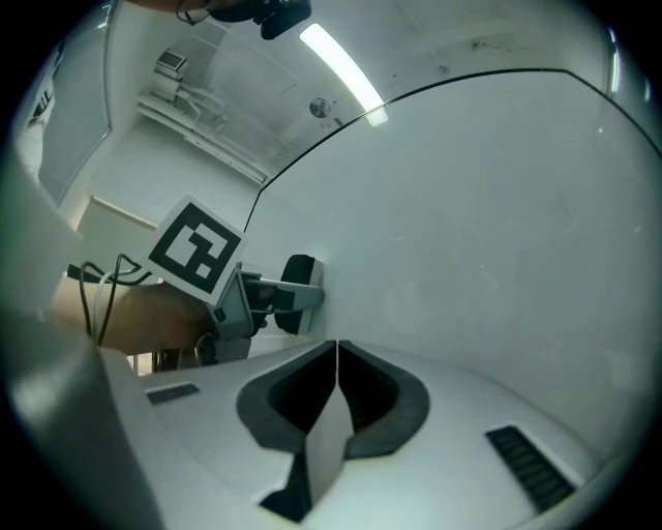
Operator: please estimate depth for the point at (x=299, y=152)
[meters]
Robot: 2.117 m
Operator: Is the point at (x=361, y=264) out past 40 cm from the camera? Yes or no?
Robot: No
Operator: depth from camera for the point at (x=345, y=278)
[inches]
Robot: 7.9 in
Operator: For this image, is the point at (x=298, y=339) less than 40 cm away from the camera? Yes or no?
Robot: Yes
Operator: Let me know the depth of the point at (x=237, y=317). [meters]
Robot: 0.115 m
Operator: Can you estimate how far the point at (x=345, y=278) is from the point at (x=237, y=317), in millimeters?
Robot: 131 mm
